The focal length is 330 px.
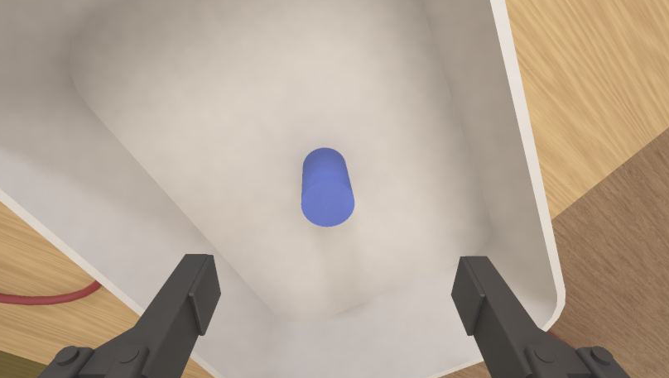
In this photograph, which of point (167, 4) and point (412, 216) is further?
point (412, 216)

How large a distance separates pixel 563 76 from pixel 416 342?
205mm

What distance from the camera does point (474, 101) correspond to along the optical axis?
0.17 metres

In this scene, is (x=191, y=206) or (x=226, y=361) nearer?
(x=226, y=361)

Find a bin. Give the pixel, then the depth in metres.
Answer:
[226,144], 0.214 metres

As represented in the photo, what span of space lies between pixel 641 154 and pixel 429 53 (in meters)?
1.47

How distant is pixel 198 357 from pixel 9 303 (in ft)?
0.61

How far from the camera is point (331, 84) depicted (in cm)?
20.1

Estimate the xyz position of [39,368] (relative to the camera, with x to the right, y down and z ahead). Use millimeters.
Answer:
(-406, 247, 462)

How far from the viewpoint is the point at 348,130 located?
0.705ft

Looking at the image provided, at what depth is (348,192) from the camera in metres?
0.18

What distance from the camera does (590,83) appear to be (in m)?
0.21

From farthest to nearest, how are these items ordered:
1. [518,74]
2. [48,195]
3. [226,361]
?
[226,361], [48,195], [518,74]

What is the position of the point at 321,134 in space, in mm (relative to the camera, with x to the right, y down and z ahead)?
(-8, -36, 215)

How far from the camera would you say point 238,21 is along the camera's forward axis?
7.15 inches

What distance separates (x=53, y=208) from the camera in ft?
0.49

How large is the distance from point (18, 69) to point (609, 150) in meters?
0.36

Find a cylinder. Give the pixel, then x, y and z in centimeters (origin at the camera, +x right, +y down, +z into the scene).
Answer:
(326, 188), at (-0.4, -0.1, 17.9)

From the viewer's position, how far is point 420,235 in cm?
26.0
